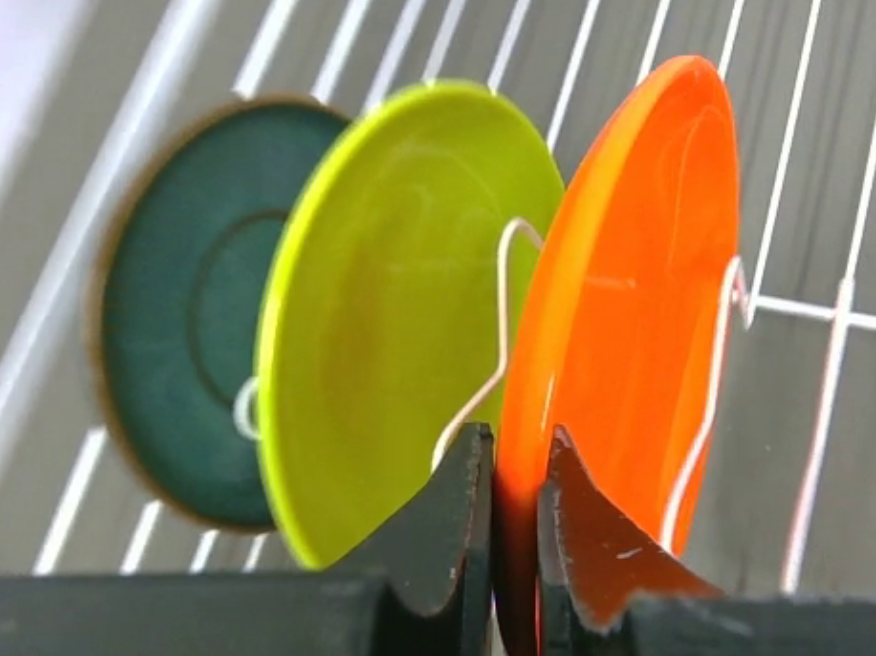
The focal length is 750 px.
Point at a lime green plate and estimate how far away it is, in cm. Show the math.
Position in the image: (377, 337)
Edges: (292, 549), (473, 84)
Span in the image = √((473 - 292)² + (549 - 84)²) = 499 px
Real span ≈ 13.1 cm
Depth = focal length · real span / span in the image = 750 · 13.1 / 499 = 19.7 cm
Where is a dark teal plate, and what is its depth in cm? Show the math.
Position in the image: (178, 287)
Edges: (164, 499), (238, 102)
Span in the image = √((238 - 164)² + (499 - 102)²) = 404 px
Real span ≈ 11.4 cm
Depth = focal length · real span / span in the image = 750 · 11.4 / 404 = 21.2 cm
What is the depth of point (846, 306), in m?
0.27
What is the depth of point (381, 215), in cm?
19.5
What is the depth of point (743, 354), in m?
0.28
